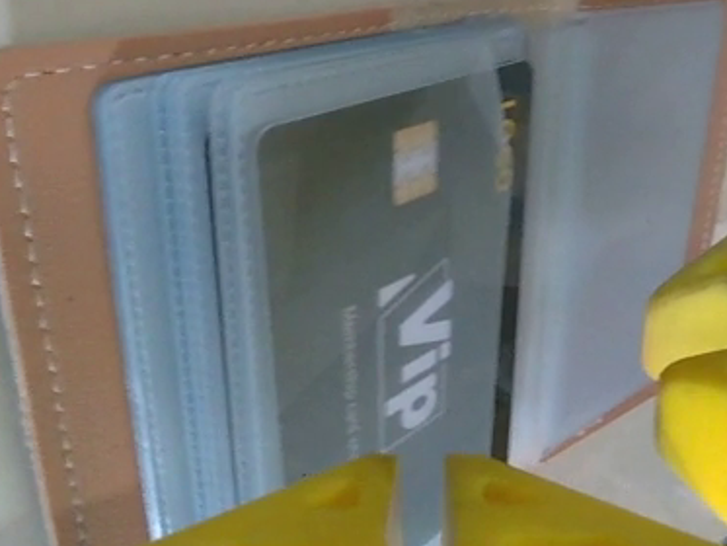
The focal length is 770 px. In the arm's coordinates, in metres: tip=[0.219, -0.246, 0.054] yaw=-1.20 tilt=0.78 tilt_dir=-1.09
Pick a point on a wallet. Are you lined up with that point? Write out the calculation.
Wallet: pixel (297, 246)
Spot straight below the gripper: (305, 411)
Error right in the picture ≈ 0.001 m
Error up in the picture ≈ 0.025 m
Picture right, in the arm's axes = (cos(yaw), sin(yaw)) = (cos(-1.20), sin(-1.20)) = (0.362, -0.932)
Picture up, in the arm's axes = (-sin(yaw), cos(yaw)) = (0.932, 0.362)
Move = error right · picture right + error up · picture up = 0.001 · (0.362, -0.932) + 0.025 · (0.932, 0.362) = (0.024, 0.008) m
Goal = tip + move = (0.219, -0.246) + (0.024, 0.008) = (0.243, -0.238) m
Length of the move = √(0.024² + 0.008²) = 0.025 m
Lined up (within 0.02 m)? 0.025 ≥ 0.02, so no
